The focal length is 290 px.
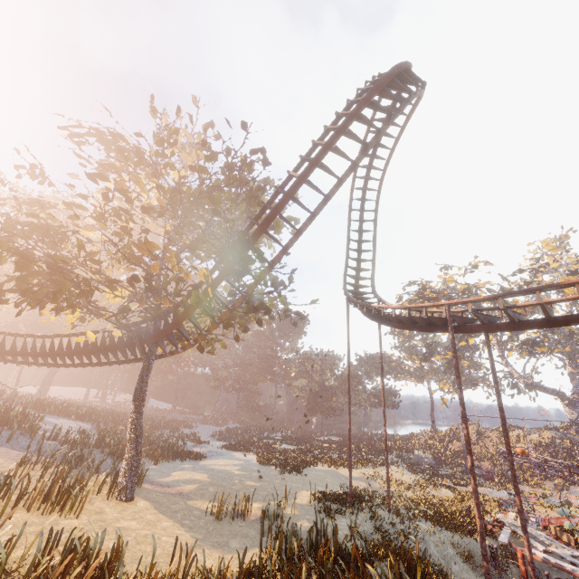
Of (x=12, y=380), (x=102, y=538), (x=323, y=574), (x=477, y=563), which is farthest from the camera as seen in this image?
(x=12, y=380)

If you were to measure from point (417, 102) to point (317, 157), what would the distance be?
945cm

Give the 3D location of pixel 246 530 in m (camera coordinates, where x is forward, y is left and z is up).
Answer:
(12.06, 1.79, -10.05)

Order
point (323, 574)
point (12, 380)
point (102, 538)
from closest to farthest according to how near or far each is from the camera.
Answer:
1. point (102, 538)
2. point (323, 574)
3. point (12, 380)

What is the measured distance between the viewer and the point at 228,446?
1213 inches

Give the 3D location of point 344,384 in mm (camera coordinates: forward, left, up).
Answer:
(73062, -13813, -24088)

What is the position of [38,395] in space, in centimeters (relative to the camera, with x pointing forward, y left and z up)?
(4647, 4030, -1706)

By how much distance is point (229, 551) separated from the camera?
10117mm

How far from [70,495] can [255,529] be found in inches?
286

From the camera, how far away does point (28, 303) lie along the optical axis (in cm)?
1050

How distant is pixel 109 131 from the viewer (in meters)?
12.4

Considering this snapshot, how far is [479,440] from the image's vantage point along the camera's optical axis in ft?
139

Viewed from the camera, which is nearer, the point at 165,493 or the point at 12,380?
the point at 165,493

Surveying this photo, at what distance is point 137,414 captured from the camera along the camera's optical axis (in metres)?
14.1

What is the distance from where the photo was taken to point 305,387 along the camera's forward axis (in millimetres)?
75625

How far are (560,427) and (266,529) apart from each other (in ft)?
162

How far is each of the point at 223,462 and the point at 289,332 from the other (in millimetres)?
44716

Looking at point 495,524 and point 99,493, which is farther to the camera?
point 495,524

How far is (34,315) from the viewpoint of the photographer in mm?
48031

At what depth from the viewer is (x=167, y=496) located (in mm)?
14789

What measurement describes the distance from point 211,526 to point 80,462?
9372 mm

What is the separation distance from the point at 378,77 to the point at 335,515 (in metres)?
21.1

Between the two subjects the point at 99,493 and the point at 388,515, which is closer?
the point at 99,493
